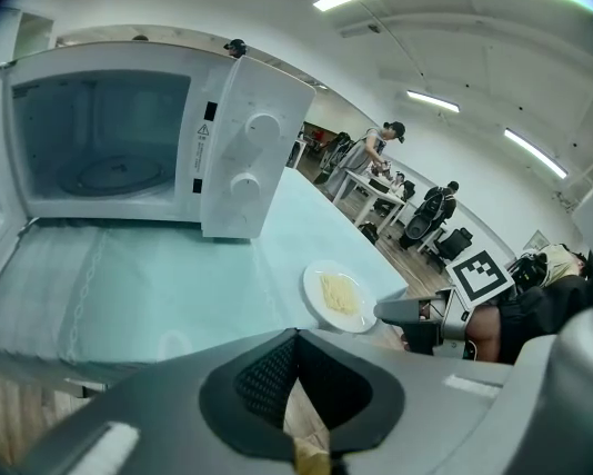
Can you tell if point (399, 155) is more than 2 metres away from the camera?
yep
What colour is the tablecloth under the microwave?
Pale blue-green
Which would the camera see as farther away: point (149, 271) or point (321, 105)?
point (321, 105)
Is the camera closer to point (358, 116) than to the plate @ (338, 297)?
nope
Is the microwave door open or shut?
The microwave door is open.
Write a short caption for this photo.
A gripper's view of a table with a microwave and a plate of food, with people working in the room behind.
